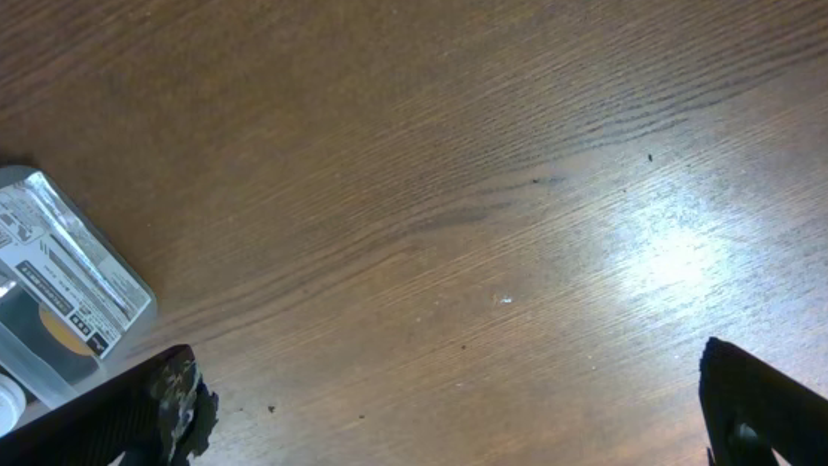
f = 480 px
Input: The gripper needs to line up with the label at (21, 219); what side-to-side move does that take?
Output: Roughly 19.7 centimetres to the left.
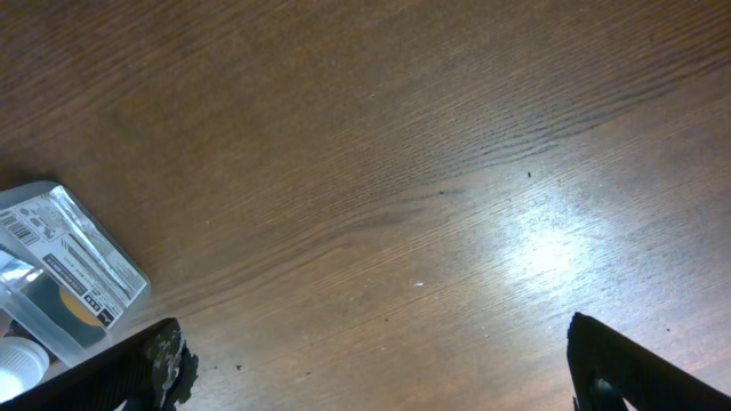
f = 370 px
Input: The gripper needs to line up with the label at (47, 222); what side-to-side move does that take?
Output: Roughly 19.7 centimetres to the left.
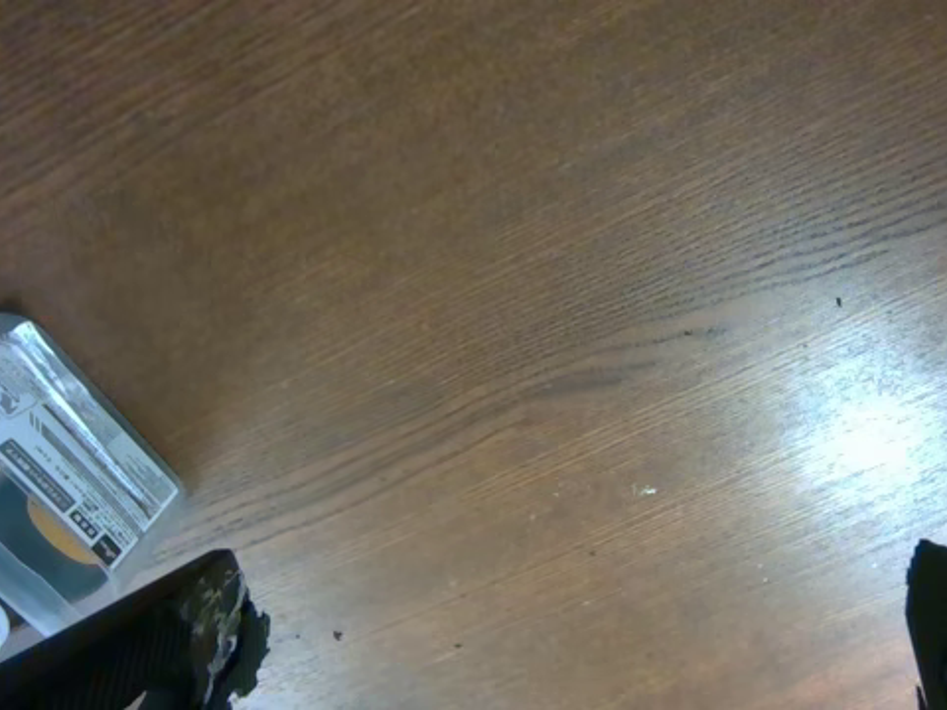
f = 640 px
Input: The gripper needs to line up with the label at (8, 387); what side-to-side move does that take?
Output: Roughly 19.7 centimetres to the left.
